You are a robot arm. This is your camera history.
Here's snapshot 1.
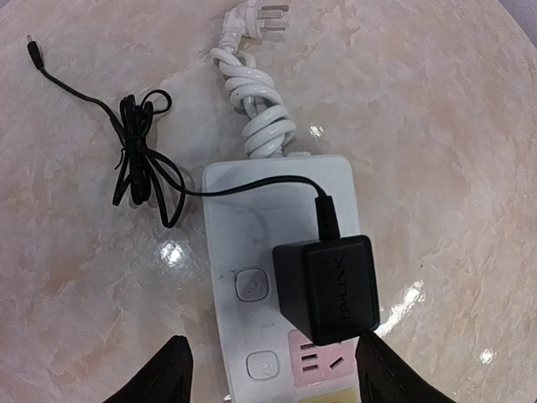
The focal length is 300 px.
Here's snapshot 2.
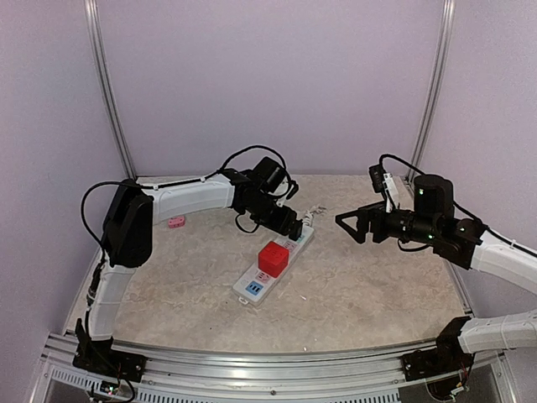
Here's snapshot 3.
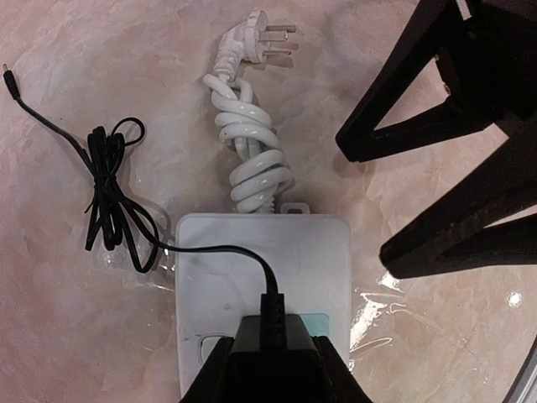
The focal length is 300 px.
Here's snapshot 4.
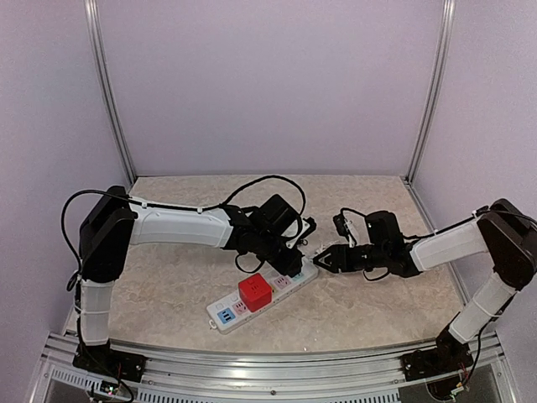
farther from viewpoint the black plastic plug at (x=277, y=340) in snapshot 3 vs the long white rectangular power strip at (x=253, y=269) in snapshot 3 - The long white rectangular power strip.
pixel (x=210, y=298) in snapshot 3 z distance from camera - 11.9 cm.
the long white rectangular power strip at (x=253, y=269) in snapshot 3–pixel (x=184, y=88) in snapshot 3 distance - 11.5 cm.
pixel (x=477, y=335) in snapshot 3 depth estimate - 15.8 cm.
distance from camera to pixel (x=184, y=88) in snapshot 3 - 16.6 cm.
